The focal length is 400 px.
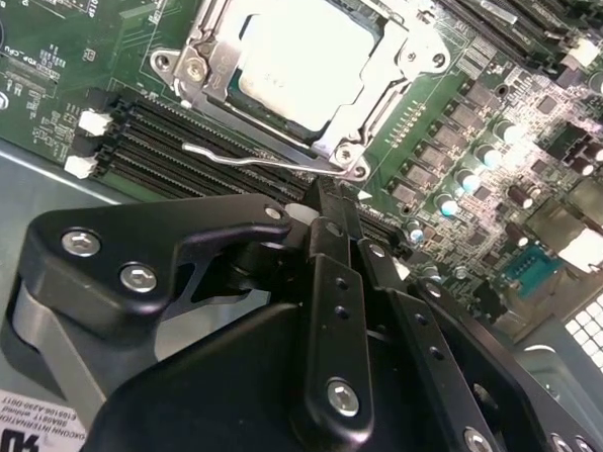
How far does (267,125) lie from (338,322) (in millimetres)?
109

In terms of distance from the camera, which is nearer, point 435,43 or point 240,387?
point 240,387

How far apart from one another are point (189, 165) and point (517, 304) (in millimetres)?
182

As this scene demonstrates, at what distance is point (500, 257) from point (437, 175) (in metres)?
0.07

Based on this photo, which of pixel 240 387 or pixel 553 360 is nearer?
pixel 240 387

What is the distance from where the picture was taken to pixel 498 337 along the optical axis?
21.0cm

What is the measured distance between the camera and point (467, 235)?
20.5 centimetres

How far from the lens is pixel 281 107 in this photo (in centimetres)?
16.0

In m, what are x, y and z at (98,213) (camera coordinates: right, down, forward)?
(-0.040, -0.002, 0.078)

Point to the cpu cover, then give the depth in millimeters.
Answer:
(214, 55), 149 millimeters

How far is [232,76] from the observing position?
0.503 feet

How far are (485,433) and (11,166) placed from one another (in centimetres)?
18.8

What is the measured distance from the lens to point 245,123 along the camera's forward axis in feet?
0.55

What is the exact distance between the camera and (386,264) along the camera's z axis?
0.12 metres

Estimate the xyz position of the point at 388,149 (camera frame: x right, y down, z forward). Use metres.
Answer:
(0.039, -0.034, 0.179)

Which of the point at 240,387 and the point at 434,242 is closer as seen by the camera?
the point at 240,387

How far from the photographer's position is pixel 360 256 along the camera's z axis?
0.12 meters

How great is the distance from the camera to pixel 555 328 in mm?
192
